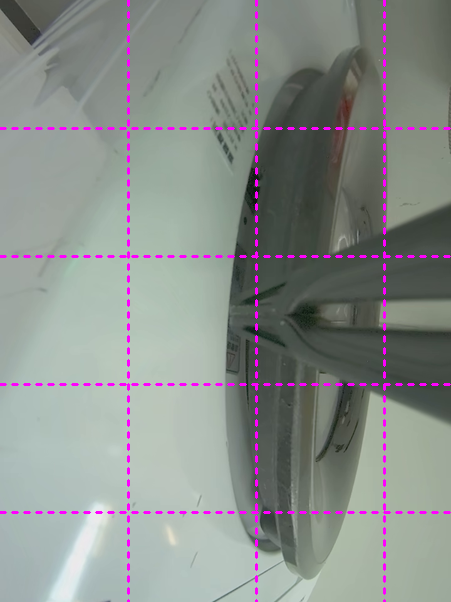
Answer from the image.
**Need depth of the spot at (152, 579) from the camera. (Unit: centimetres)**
12.2 cm

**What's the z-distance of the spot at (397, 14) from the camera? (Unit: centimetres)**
47.7 cm

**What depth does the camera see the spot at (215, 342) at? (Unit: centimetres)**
15.6 cm

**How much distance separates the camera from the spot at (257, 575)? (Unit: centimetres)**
21.3 cm

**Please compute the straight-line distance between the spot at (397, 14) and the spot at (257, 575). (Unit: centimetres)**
73.5 cm

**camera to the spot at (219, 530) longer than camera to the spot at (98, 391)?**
yes

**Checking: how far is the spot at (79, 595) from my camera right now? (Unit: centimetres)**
9.5 cm

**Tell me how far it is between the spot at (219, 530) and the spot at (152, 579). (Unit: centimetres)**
5.2 cm

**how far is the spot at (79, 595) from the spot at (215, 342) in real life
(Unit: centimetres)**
10.9 cm

